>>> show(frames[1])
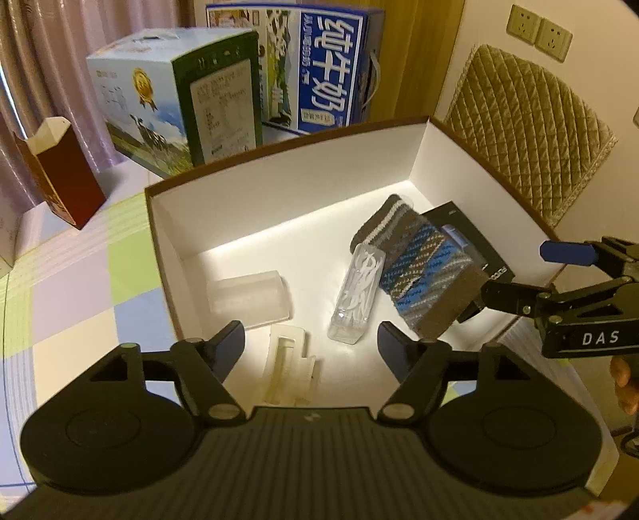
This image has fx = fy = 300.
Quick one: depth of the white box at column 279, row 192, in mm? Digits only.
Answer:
318
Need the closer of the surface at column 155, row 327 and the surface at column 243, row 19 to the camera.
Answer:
surface at column 155, row 327
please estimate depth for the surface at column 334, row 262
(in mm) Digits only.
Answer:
336
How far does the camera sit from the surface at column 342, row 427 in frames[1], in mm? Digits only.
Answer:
56
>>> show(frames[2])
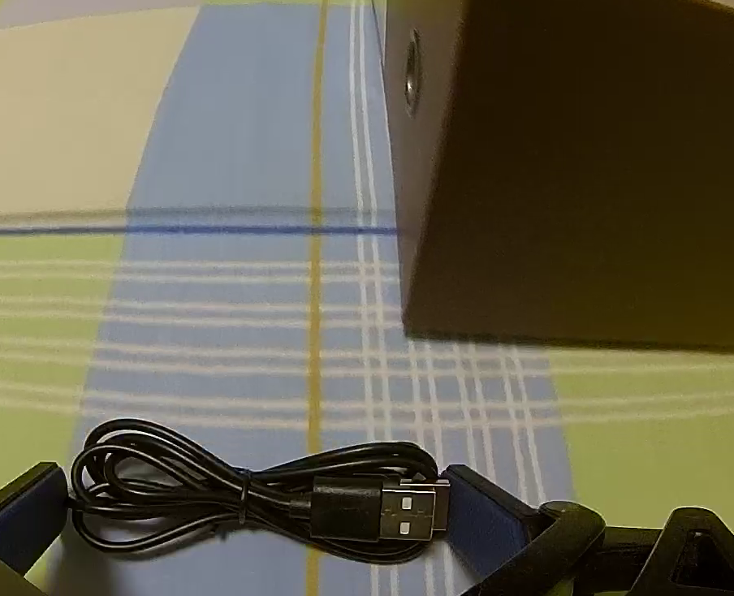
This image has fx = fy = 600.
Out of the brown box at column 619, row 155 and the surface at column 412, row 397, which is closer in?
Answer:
brown box at column 619, row 155
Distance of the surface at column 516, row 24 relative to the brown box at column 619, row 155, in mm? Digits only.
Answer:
42
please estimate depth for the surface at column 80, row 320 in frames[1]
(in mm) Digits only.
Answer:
269
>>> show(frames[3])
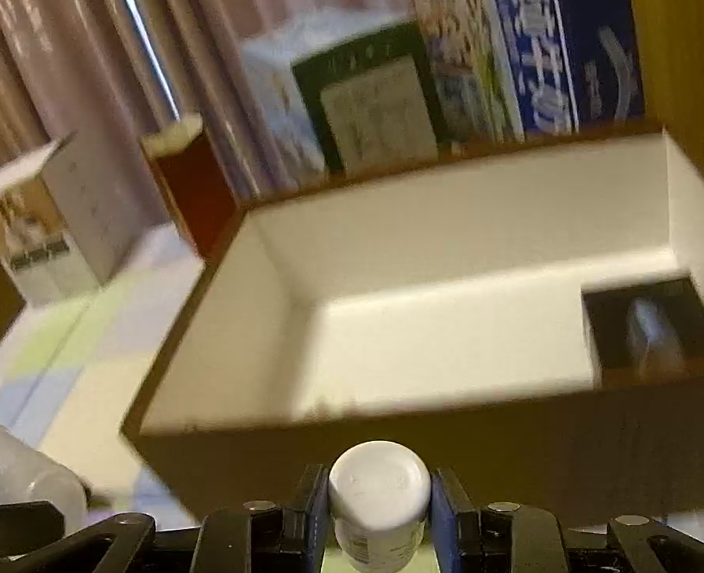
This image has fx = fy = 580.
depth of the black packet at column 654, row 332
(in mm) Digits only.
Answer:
317
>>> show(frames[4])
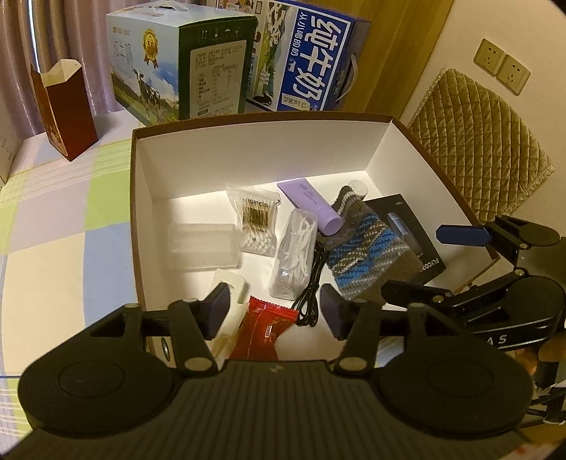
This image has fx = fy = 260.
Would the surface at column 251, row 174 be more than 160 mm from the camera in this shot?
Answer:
Yes
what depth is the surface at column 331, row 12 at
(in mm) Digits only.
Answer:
287
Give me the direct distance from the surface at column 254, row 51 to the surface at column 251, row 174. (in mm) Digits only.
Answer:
257
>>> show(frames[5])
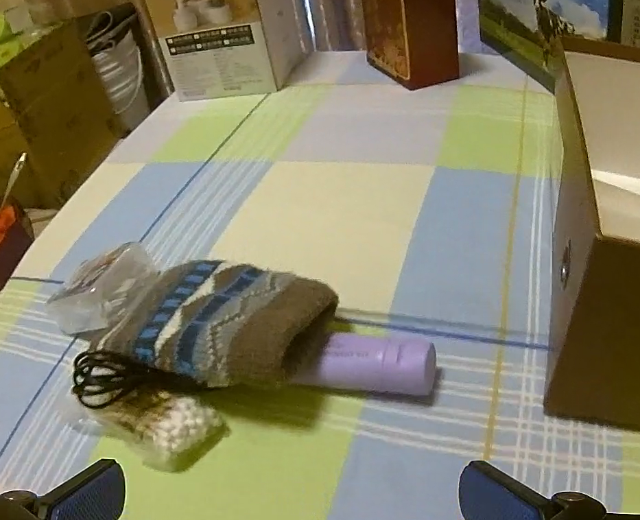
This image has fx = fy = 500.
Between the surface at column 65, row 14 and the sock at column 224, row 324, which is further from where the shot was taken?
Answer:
surface at column 65, row 14
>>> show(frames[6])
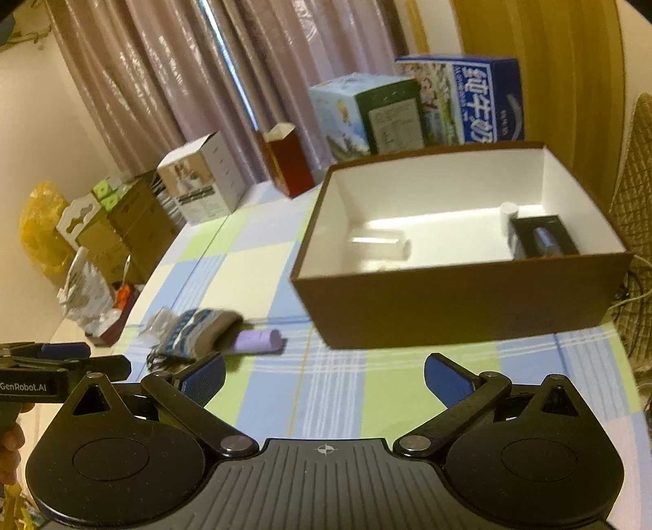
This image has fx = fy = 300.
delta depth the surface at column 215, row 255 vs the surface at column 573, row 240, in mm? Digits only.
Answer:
308
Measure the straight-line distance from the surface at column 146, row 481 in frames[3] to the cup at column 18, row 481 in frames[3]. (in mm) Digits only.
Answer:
241
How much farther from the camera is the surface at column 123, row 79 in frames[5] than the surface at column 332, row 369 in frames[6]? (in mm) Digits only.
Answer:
1038
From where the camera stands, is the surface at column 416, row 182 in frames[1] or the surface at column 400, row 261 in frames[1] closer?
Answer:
surface at column 400, row 261 in frames[1]
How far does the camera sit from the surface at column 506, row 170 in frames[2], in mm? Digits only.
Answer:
135
